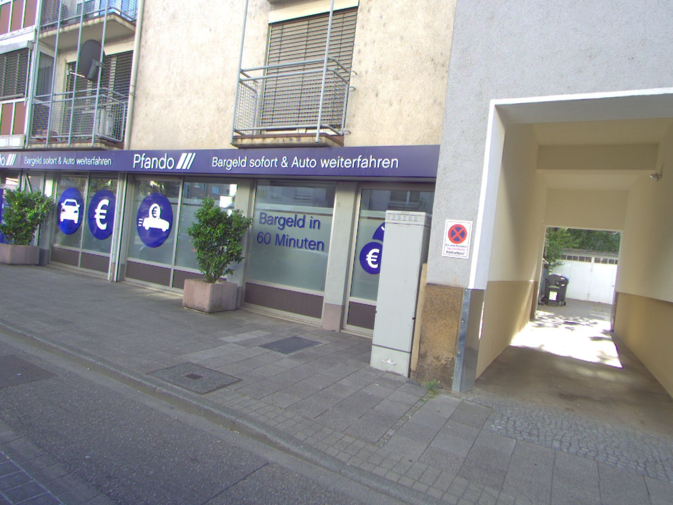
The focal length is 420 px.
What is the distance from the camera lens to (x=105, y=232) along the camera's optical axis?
33.7 ft

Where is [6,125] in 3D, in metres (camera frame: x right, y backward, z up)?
(-8.98, -11.65, 3.32)

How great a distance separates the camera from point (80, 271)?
10731 mm

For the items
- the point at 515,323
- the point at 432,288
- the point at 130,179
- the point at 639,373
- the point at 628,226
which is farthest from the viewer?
the point at 628,226

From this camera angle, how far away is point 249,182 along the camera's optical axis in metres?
8.00

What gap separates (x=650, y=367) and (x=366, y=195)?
5.70 m

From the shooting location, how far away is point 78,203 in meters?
10.9

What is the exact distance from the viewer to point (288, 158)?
6.95 metres

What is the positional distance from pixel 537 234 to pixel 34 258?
1341cm

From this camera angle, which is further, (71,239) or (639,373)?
(71,239)

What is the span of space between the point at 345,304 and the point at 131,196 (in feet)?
20.1

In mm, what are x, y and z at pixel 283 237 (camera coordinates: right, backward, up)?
(-968, -7677, 256)

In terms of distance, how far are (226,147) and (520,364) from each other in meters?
6.57

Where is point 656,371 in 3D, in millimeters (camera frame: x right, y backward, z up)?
(5156, -6500, -1848)

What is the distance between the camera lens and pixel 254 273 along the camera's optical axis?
26.7 ft

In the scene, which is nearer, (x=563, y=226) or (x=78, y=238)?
(x=78, y=238)

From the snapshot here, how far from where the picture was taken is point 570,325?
514 inches

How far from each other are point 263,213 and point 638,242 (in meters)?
8.49

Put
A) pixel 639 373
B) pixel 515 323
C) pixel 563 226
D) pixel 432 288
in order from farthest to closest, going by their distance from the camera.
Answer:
pixel 563 226 → pixel 515 323 → pixel 639 373 → pixel 432 288

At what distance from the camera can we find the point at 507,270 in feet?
21.7

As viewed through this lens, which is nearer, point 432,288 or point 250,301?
point 432,288

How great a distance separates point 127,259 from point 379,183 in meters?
6.56

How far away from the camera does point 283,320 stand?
24.3ft
